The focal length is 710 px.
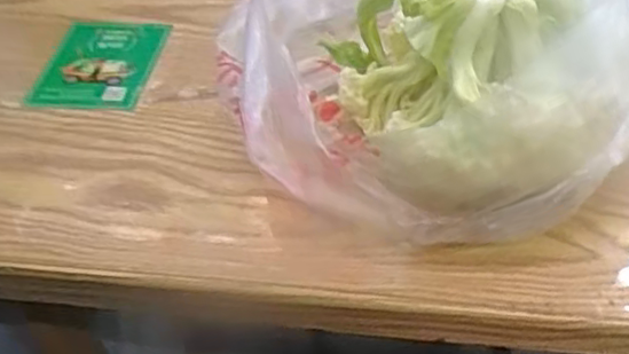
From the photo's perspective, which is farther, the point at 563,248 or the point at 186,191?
the point at 186,191

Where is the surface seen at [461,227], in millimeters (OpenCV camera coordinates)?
(81, 28, 385)

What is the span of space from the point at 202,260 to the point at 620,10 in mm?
268

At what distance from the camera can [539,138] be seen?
0.350 meters

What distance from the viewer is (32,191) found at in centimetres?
47.6

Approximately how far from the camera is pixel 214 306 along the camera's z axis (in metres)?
0.423

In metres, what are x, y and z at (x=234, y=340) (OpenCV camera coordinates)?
(-0.117, 0.258, 1.149)

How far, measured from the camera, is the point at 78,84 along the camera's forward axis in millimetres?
548

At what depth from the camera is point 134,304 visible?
43.6 centimetres

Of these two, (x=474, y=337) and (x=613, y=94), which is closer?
(x=613, y=94)

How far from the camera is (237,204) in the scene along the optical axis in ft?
1.475

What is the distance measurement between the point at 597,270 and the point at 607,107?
0.096 metres

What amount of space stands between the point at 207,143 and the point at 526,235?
217 mm

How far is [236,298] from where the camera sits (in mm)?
415

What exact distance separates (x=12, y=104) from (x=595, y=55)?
1.277ft

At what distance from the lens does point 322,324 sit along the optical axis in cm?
41.1

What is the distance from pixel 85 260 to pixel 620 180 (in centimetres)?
31.5

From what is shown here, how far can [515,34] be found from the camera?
1.334 ft

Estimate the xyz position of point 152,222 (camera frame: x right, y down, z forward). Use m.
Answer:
(-0.089, 0.028, 0.448)

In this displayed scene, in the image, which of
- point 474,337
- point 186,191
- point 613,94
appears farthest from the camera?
point 186,191

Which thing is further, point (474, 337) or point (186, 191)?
point (186, 191)

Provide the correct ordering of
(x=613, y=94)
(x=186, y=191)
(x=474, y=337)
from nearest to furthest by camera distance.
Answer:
(x=613, y=94)
(x=474, y=337)
(x=186, y=191)

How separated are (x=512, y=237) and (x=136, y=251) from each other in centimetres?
21.2
